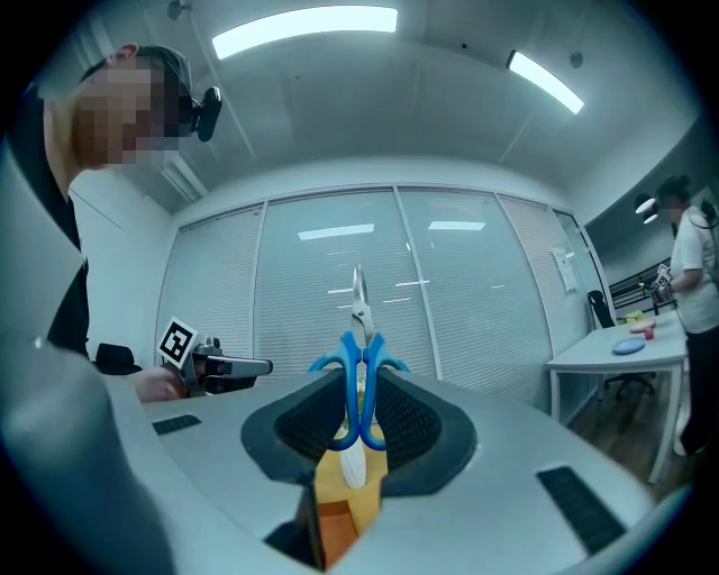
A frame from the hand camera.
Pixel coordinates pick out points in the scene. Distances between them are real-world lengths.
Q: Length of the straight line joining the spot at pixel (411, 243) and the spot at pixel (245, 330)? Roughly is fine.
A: 1249 millimetres
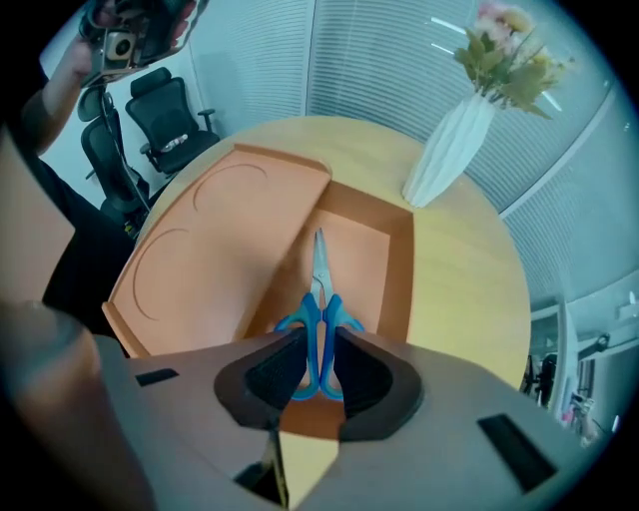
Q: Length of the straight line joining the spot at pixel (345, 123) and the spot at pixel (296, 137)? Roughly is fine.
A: 221 millimetres
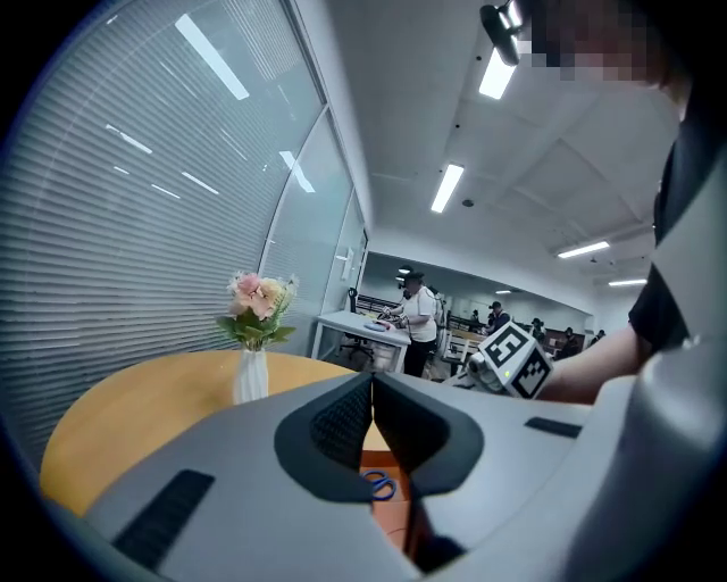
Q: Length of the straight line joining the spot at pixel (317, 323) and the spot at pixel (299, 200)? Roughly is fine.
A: 1320 millimetres
